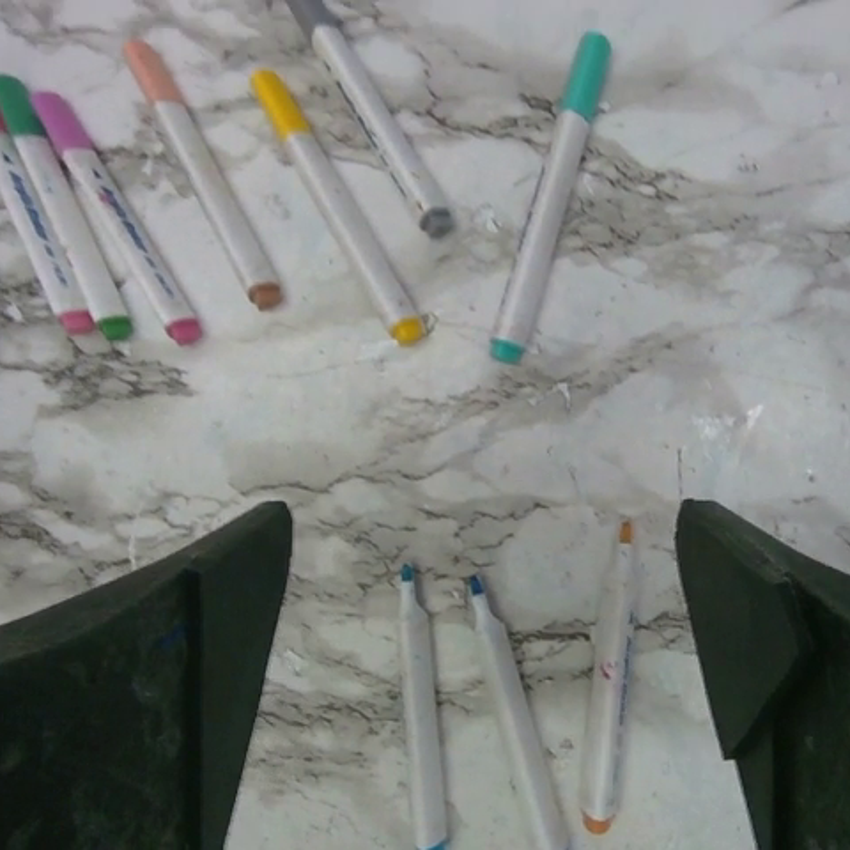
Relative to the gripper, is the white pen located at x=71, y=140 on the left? yes
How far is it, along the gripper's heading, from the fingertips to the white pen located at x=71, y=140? 7.6 inches
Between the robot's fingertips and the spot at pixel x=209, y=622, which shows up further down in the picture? the spot at pixel x=209, y=622
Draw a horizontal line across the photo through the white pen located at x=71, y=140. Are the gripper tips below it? yes
